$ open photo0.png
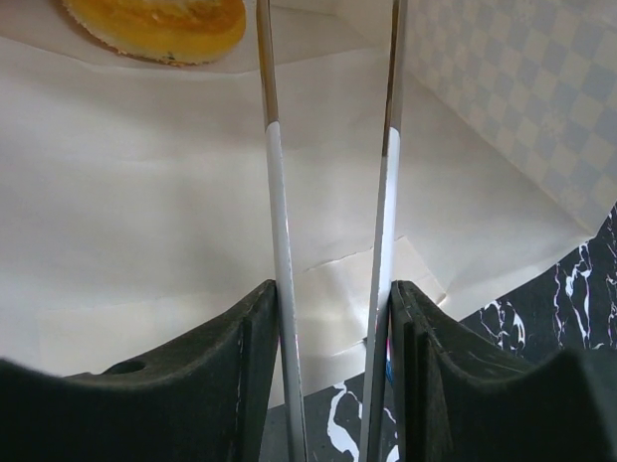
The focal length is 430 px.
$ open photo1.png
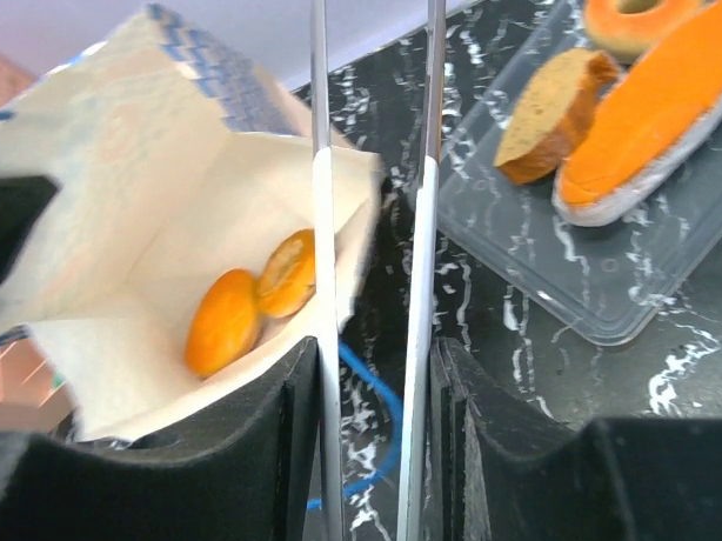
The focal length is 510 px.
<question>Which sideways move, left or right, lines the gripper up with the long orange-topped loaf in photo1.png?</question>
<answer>right</answer>
